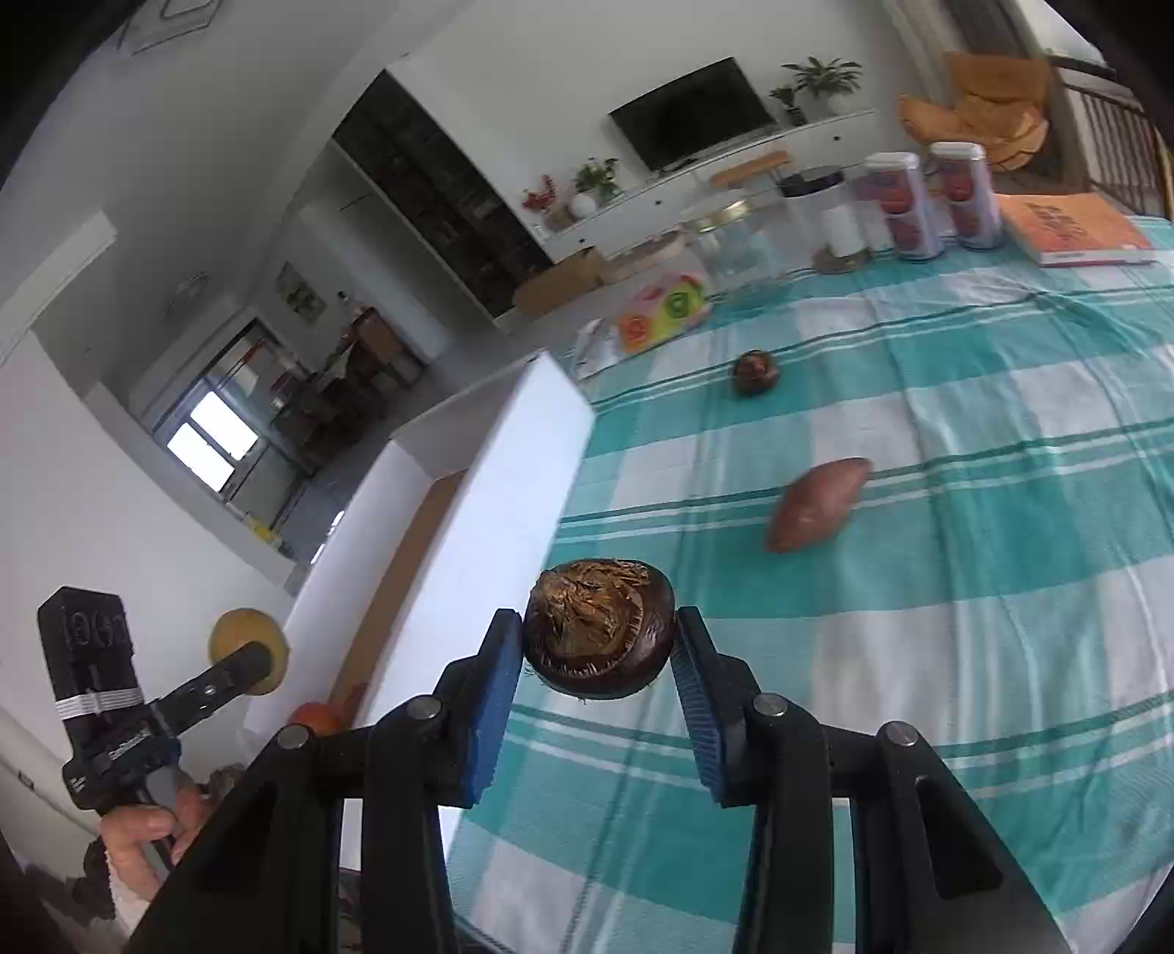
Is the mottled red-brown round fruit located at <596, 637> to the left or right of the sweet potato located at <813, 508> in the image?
left
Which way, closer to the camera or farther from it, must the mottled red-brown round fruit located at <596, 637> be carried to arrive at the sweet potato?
farther
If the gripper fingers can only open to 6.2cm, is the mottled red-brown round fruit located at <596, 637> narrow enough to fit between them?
yes
